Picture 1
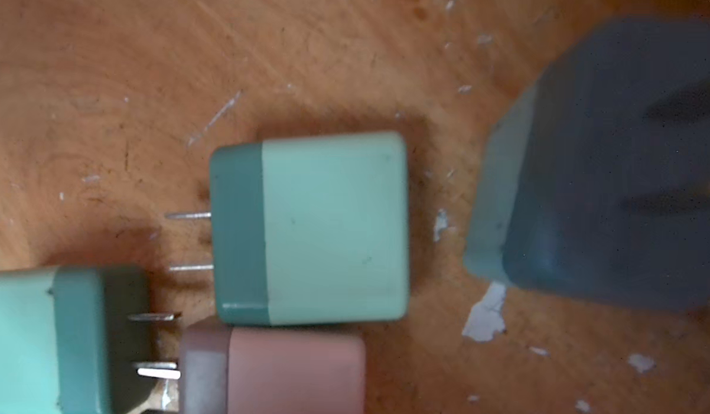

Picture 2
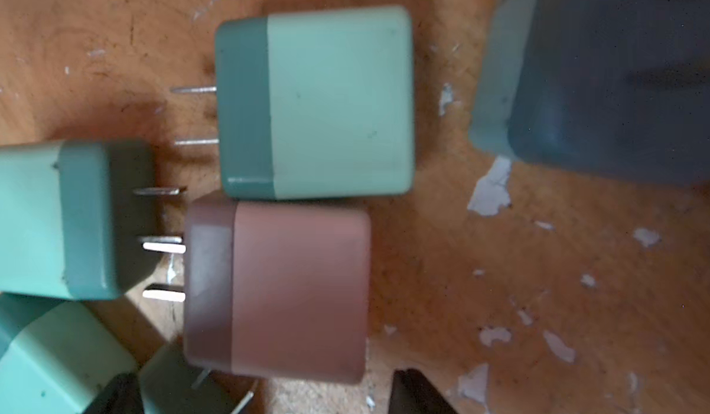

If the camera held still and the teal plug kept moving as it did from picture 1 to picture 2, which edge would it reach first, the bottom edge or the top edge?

the top edge

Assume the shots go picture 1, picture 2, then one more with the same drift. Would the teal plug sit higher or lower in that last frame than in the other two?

higher

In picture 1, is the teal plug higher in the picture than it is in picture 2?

no

